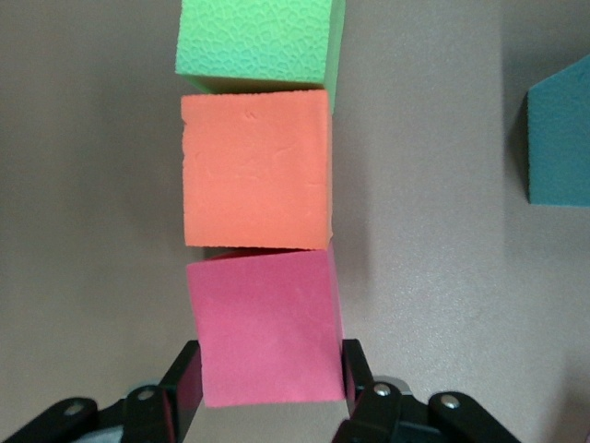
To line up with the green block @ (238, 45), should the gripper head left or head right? left
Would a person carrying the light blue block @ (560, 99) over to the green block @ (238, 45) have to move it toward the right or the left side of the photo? left
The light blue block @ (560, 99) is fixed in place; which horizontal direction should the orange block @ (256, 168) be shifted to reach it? right
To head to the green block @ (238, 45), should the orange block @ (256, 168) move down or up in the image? up
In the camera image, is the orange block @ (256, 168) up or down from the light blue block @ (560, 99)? down
